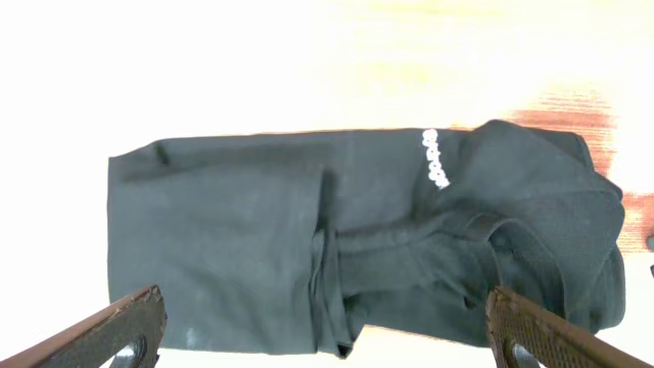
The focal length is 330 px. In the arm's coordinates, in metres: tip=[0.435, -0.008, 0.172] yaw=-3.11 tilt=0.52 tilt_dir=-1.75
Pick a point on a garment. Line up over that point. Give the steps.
Garment: at (298, 236)
Where the gripper would land: (301, 240)
Offset right in the image: about -0.002 m
Offset up in the image: about 0.003 m
Image right, in the arm's axes = (cos(yaw), sin(yaw)) = (cos(-3.11), sin(-3.11)) = (-1.000, -0.032)
Image up, in the arm's axes = (-sin(yaw), cos(yaw)) = (0.032, -1.000)
Move = offset right * image right + offset up * image up = -0.002 * (-1.000, -0.032) + 0.003 * (0.032, -1.000) = (0.002, -0.003) m
Goal = tip + move = (0.435, -0.008) + (0.002, -0.003) = (0.437, -0.011) m
Distance to move = sqrt(0.002^2 + (-0.003)^2) = 0.004 m
Lined up already (within 0.02 m)? 0.004 < 0.02, so yes
